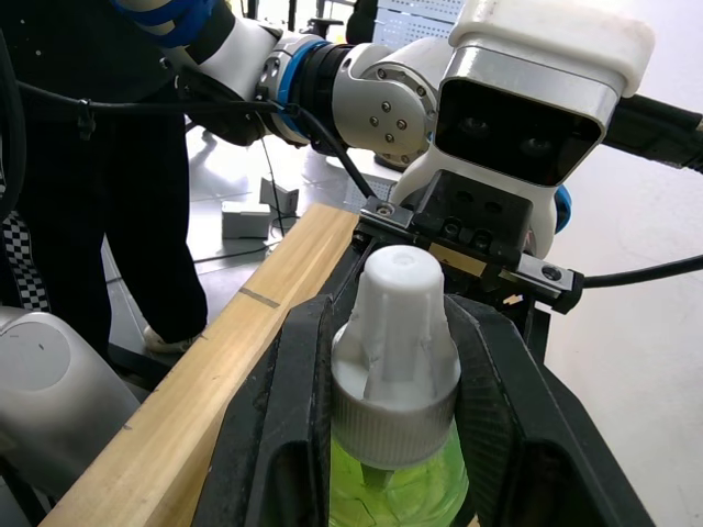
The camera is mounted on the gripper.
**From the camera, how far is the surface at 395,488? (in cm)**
9.9 cm

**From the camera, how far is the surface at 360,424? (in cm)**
8.2 cm

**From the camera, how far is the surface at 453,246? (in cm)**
13.4 cm

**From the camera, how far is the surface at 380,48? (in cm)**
24.3 cm

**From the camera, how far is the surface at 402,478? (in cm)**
9.9 cm

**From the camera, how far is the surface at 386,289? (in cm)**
7.8 cm

